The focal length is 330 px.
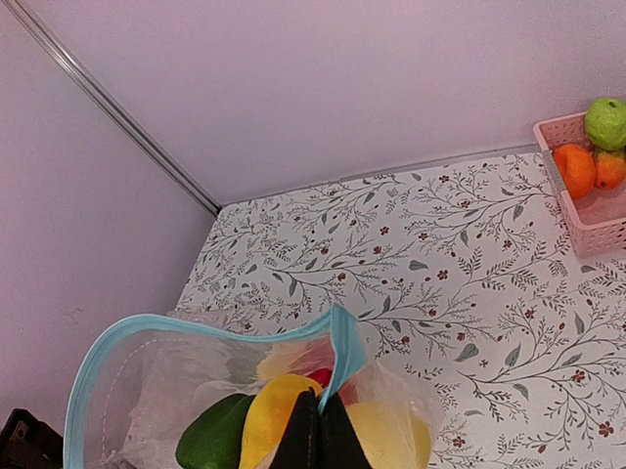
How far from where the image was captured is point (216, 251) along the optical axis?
79.8 centimetres

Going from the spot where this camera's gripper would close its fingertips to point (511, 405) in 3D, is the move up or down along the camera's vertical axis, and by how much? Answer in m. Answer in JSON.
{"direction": "down", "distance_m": 0.150}

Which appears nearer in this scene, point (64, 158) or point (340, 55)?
point (340, 55)

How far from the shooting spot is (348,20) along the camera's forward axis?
0.436 m

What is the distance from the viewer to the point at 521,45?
0.378m

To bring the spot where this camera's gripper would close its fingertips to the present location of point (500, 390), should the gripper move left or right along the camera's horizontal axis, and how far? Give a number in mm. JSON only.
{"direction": "right", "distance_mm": 220}

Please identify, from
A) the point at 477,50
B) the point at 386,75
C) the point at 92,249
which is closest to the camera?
the point at 477,50

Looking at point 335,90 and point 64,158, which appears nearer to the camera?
point 335,90

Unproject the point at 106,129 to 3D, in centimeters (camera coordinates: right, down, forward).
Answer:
(-51.2, -25.5, 68.4)

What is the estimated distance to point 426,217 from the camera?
53.6 centimetres

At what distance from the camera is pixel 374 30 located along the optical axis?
441mm

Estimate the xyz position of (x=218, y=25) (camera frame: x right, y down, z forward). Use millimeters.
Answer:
(-166, -360, 487)

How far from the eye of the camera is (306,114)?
24.07 inches

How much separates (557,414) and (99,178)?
93.7cm

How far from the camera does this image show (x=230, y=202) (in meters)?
0.918

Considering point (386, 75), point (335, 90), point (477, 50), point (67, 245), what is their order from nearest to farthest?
point (477, 50)
point (386, 75)
point (335, 90)
point (67, 245)

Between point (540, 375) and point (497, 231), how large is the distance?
224 millimetres

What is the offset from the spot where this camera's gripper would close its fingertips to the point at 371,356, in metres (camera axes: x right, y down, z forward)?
(0.079, 0.122, 0.351)

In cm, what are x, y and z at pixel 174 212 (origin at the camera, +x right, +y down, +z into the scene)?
(-37.8, -5.5, 85.0)

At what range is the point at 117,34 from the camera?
522mm

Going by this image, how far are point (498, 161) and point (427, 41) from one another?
0.241 m

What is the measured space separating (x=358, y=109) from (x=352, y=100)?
2.3cm

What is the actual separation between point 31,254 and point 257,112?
0.559 metres

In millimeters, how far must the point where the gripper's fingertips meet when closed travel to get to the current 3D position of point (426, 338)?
368

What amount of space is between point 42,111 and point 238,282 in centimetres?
60.2

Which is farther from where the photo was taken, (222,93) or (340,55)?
(222,93)

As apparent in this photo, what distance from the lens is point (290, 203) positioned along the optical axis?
2.473 ft
